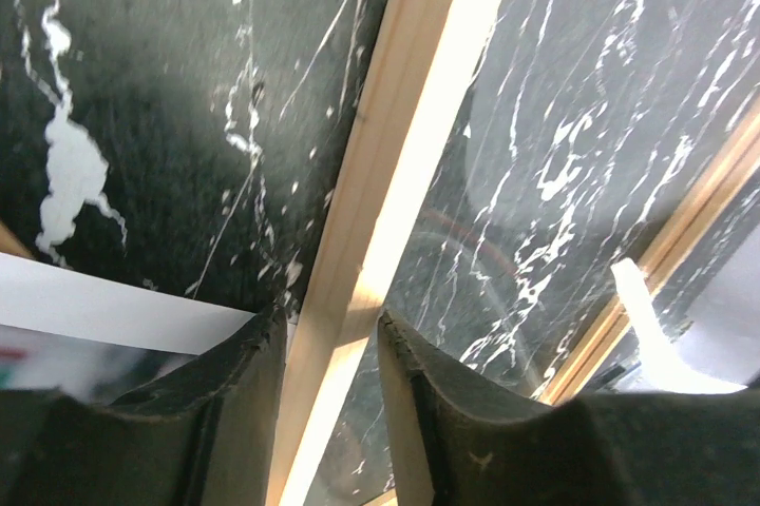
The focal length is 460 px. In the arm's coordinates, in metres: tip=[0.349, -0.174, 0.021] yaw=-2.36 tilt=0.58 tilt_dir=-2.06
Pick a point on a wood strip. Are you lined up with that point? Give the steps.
Wood strip: at (432, 34)
Going straight down, the gripper lands at: (328, 311)
Error right in the image ≈ 0.024 m
Error up in the image ≈ 0.083 m
Image right, in the arm's axes = (cos(yaw), sin(yaw)) = (cos(-2.36), sin(-2.36)) = (-0.710, -0.704)
Image up, in the arm's axes = (-sin(yaw), cos(yaw)) = (0.704, -0.710)
Move = error right · image right + error up · image up = 0.024 · (-0.710, -0.704) + 0.083 · (0.704, -0.710) = (0.041, -0.076) m
Goal = tip + move = (0.349, -0.174) + (0.041, -0.076) = (0.390, -0.250) m
Distance to move = √(0.041² + (-0.076)²) = 0.086 m
Lined up (within 0.02 m)? 0.086 ≥ 0.02, so no
